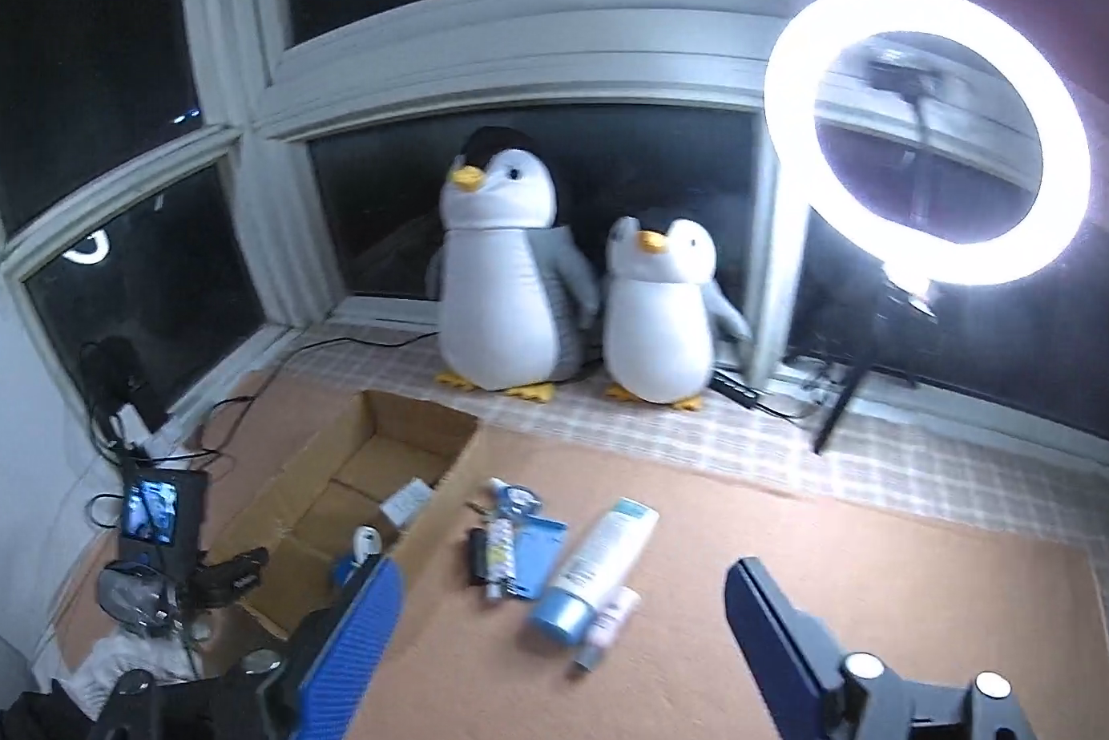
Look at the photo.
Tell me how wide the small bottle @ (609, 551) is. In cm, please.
4.5 centimeters or so.
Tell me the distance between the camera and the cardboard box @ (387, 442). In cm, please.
Approximately 53.2 centimeters.
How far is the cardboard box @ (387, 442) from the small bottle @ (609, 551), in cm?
28.6 centimeters
